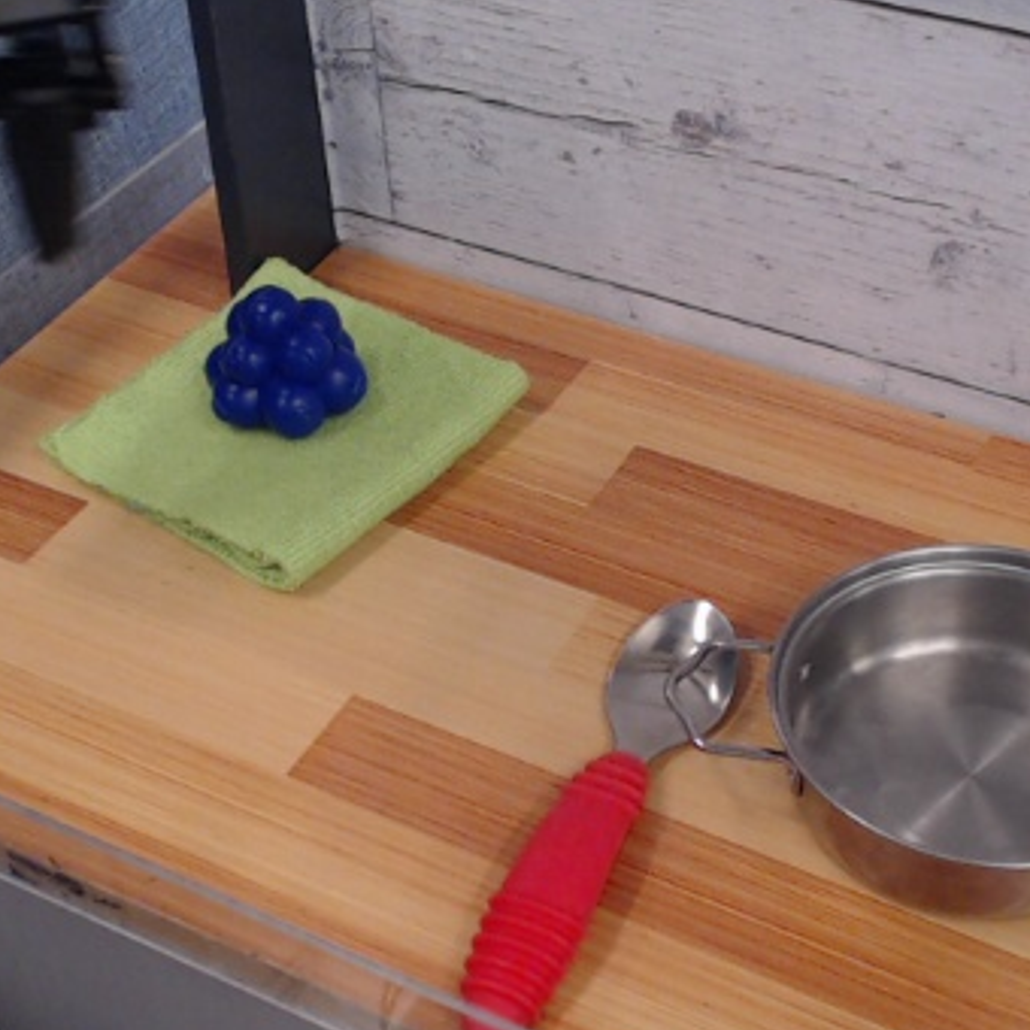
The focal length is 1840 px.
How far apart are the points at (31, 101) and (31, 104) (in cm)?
0.1
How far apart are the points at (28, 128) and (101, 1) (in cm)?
3.3
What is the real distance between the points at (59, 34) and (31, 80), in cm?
1.3
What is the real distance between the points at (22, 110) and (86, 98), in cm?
1.7
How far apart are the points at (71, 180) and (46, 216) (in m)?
0.013
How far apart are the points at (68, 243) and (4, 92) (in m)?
0.042
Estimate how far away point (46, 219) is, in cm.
43.5
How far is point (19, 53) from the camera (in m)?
0.408
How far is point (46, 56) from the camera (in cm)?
40.8
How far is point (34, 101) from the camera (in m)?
0.407
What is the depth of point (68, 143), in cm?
41.7
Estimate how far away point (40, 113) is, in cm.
40.9
